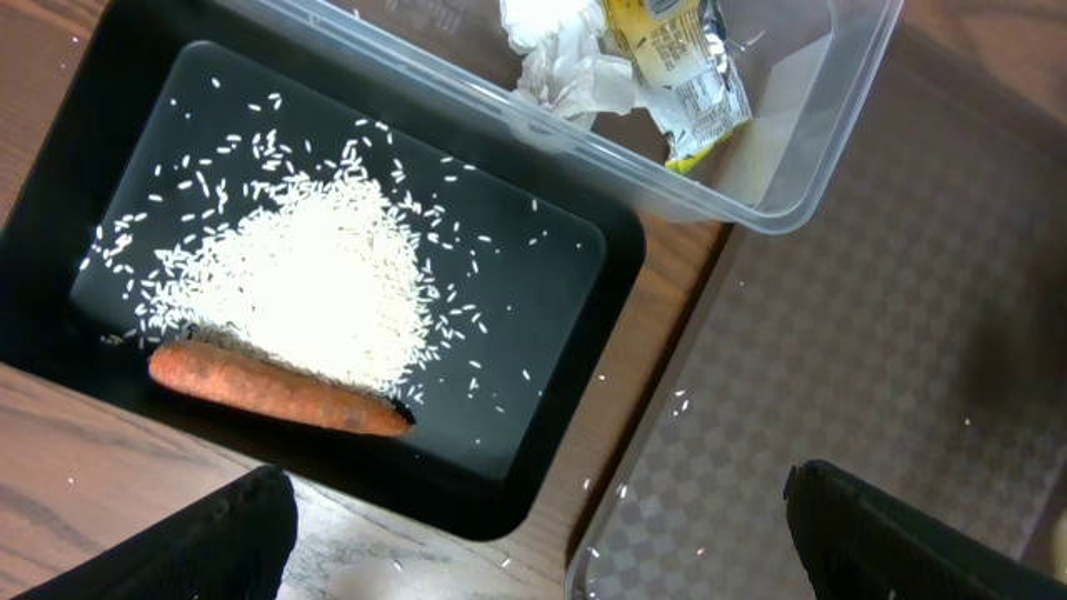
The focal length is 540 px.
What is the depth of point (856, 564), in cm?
7.3
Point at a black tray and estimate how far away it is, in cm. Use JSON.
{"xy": [457, 475], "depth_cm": 30.4}
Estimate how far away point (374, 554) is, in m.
0.303
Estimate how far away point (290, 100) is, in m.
0.285
